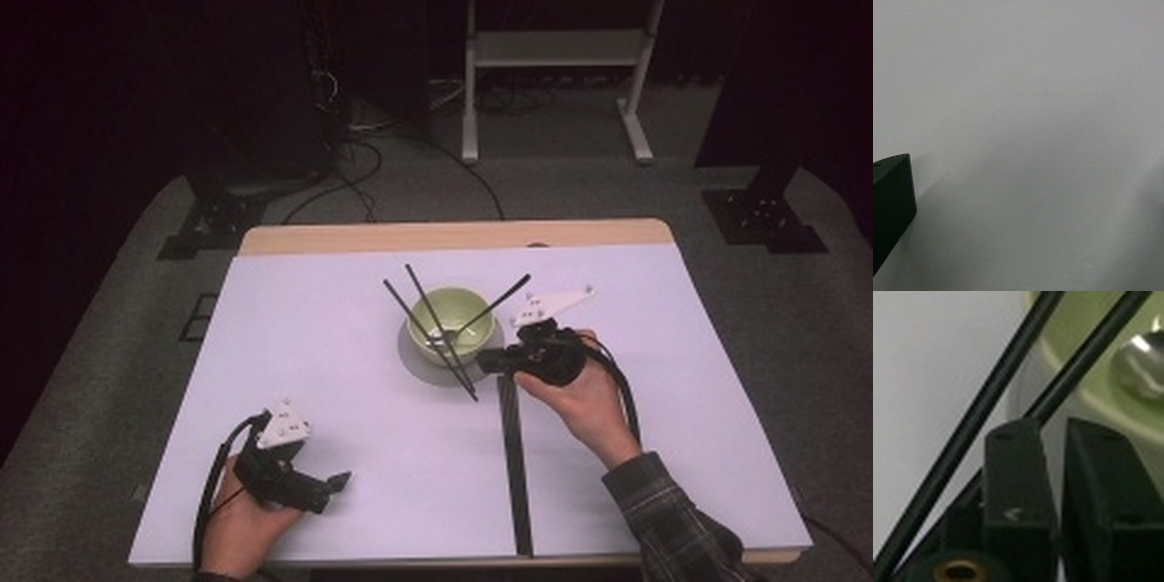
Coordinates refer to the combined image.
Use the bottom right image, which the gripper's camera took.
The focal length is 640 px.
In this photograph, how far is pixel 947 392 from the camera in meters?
0.24

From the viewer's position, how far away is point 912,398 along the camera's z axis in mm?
241

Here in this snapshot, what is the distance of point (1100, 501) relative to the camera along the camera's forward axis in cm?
7.9

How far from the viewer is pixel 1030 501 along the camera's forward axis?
0.267 feet

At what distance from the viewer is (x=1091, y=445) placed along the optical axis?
3.69 inches

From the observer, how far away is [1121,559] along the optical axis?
0.241ft

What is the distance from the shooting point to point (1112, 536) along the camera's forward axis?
73mm

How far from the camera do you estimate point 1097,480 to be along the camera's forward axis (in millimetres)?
84

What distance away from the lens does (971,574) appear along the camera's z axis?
7.2 centimetres
